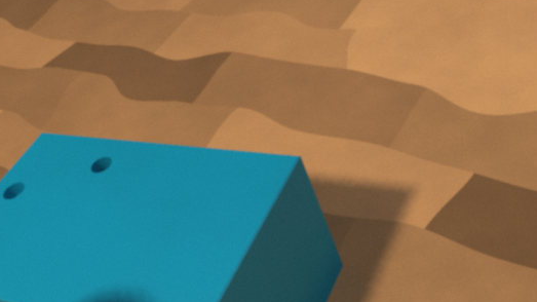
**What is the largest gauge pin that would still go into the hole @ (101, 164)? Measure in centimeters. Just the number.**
0.8

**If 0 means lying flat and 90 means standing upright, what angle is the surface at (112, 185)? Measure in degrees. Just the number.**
0

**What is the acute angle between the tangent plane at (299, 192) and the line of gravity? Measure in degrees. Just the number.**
0

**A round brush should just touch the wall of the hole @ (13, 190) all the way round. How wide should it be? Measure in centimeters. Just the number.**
0.8

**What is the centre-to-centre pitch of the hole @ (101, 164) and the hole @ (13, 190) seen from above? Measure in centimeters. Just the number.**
3.3

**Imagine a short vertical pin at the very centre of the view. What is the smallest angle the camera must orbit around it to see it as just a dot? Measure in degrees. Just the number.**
51

